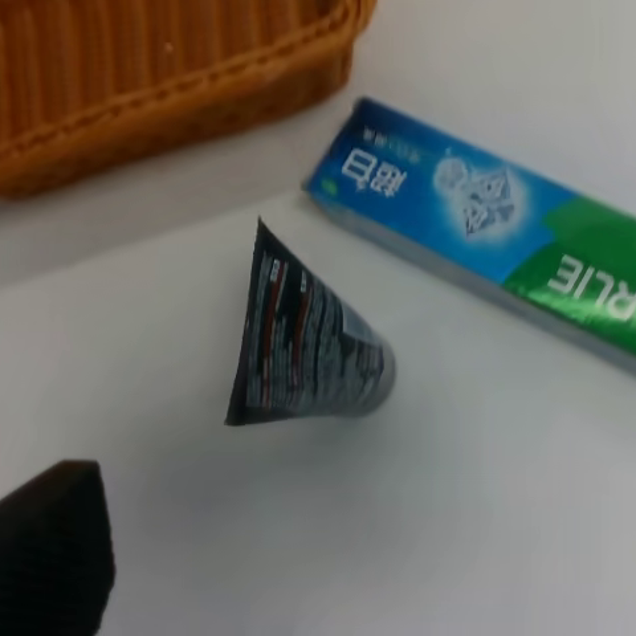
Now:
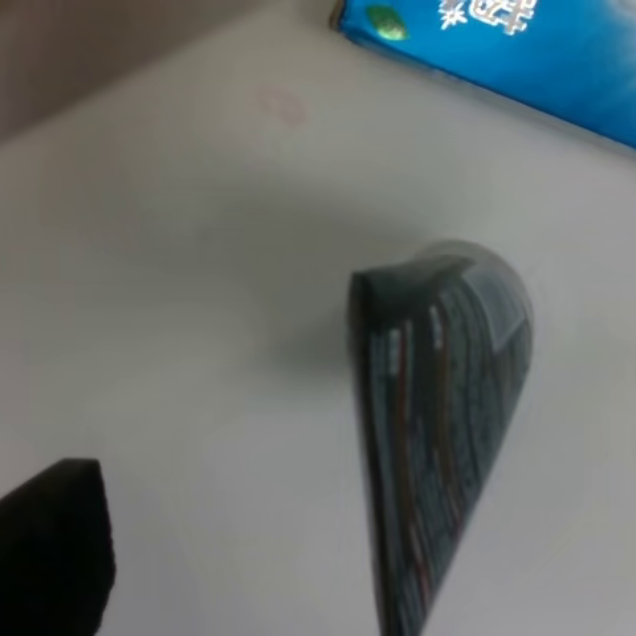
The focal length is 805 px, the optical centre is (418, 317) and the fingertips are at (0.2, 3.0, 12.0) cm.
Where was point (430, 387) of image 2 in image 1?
[294, 308]
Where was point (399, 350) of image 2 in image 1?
[278, 272]
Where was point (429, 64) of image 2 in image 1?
[347, 208]
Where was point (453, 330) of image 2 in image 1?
[315, 293]
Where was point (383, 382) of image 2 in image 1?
[266, 279]
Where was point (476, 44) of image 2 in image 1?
[371, 202]
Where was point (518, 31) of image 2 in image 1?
[391, 196]
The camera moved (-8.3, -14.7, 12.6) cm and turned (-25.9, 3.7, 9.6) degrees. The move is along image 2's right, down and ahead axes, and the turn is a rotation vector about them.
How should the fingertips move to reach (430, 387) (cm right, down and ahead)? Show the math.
Match in image 1: (294, 308)
Lens distortion: small
With the camera's turn undone = (294, 308) rotated by (25.9, -3.7, -9.6) degrees = (189, -56)
Shift in y = -56 - 387 = -443 px
Pixels from centre = -56 - 317 = -373 px
Depth = (focal length × move down - pixels from centre × move ahead) / shift = (805 × (-14.7) - (-373) × 12.6) / (-443) = (-11833.5 - (-4699.8)) / (-443) = -7133.7 / (-443) = 16.1 cm
Right of the camera = (x - centre x) × depth / focal length = (430 - 418) × 16.1 / 805 = 0.2 cm
Down from the camera = (y - centre y) × depth / focal length = (387 - 317) × 16.1 / 805 = 1.4 cm
Offset = (right, down, depth) - fingertips = (0.2, 1.4, 16.1) - (0.2, 3.0, 12.0) = (0.0, -1.6, 4.1) cm
Would closing now pinch that exact spot? no
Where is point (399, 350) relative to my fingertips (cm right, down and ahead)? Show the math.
Match in image 1: (278, 272)
Lens distortion: small
With the camera's turn undone = (278, 272) rotated by (25.9, -3.7, -9.6) degrees = (160, -98)
Shift in y = -98 - 350 = -448 px
Pixels from centre = -98 - 317 = -415 px
Depth = (focal length × move down - pixels from centre × move ahead) / shift = (805 × (-14.7) - (-415) × 12.6) / (-448) = (-11833.5 - (-5229)) / (-448) = -6604.5 / (-448) = 14.7 cm
Right of the camera = (x - centre x) × depth / focal length = (399 - 418) × 14.7 / 805 = -0.3 cm
Down from the camera = (y - centre y) × depth / focal length = (350 - 317) × 14.7 / 805 = 0.6 cm
Offset = (right, down, depth) - fingertips = (-0.3, 0.6, 14.7) - (0.2, 3.0, 12.0) = (-0.5, -2.4, 2.7) cm
Would closing now pinch that exact spot? no
